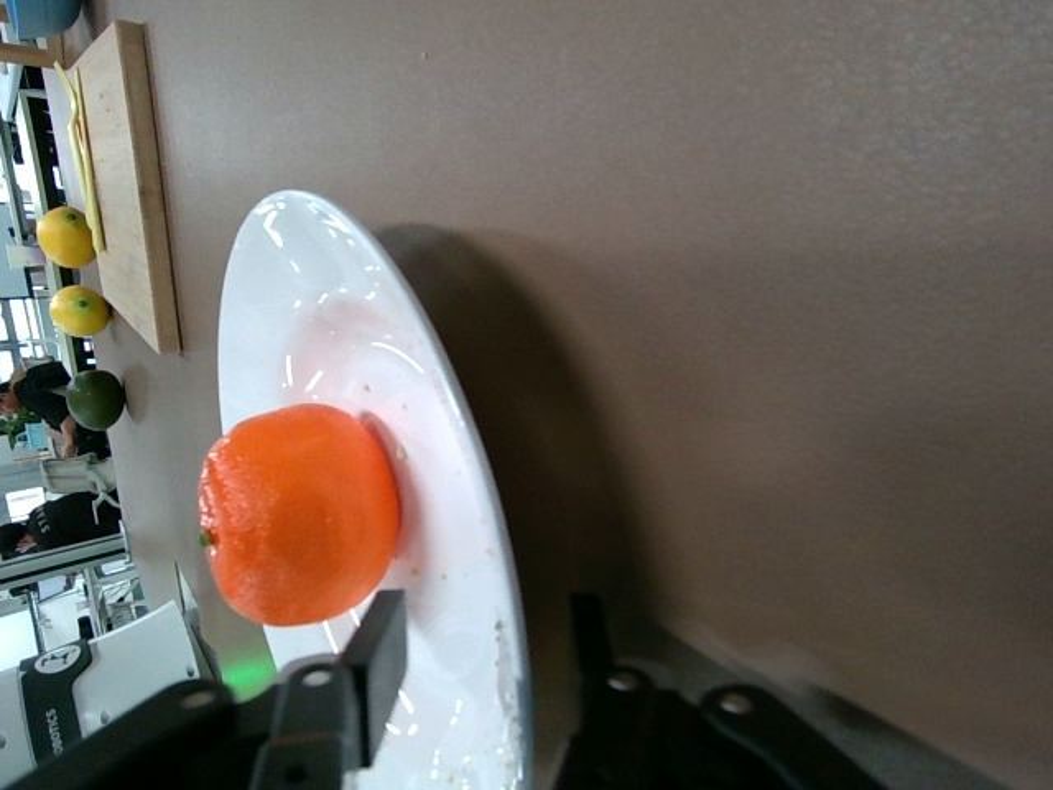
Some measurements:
**Question:** Determine the physical width of the orange at pixel x=298, y=494. I need it in cm. Tell me briefly.
**Answer:** Looks like 6.3 cm.

**Question:** Could you figure out which of the wooden cutting board and the orange at pixel x=298, y=494 is farther away? Tell me briefly.
**Answer:** The wooden cutting board, by depth.

